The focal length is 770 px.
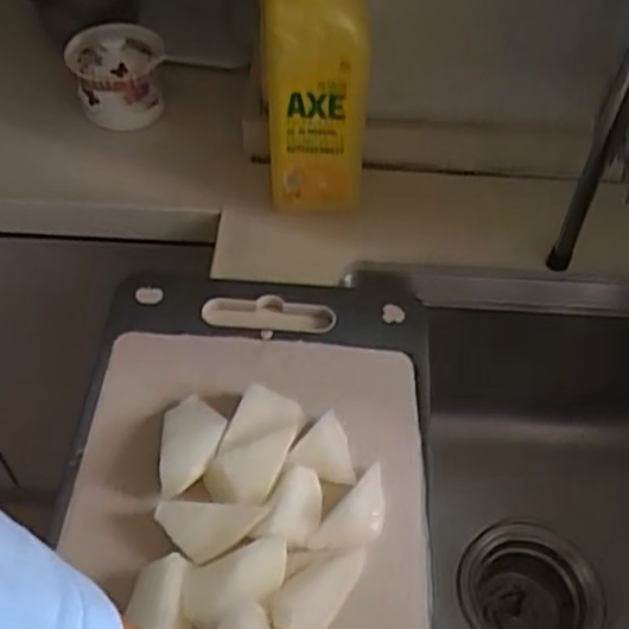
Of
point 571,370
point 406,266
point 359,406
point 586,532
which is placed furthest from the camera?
point 586,532

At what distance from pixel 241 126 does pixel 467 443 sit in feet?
1.348

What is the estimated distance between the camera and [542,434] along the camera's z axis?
2.714 ft

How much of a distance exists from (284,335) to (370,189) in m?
0.187

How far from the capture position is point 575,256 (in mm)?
695

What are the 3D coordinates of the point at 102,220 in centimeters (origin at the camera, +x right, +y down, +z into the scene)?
(-20.5, -9.2, 75.0)

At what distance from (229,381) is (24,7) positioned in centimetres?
51.6

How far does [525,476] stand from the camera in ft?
2.797

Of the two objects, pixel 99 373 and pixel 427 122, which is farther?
pixel 427 122

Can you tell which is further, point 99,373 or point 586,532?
point 586,532

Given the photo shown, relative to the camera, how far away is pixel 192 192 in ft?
2.429

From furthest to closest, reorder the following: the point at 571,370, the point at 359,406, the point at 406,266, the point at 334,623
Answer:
the point at 571,370, the point at 406,266, the point at 359,406, the point at 334,623

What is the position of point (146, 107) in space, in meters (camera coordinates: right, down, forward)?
(-0.166, -0.205, 0.764)

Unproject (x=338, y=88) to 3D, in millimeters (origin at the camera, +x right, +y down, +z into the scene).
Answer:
(20, -184, 629)

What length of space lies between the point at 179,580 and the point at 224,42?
0.659m

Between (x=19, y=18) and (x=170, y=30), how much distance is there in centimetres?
19.7

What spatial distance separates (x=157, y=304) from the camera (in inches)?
25.62

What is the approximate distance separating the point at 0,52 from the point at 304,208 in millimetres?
410

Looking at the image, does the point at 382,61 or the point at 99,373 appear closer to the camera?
the point at 99,373

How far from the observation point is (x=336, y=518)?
52.3cm

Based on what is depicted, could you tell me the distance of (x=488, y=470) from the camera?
85.3 cm

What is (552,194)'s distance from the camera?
0.761 metres

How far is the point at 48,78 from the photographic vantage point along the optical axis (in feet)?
2.706
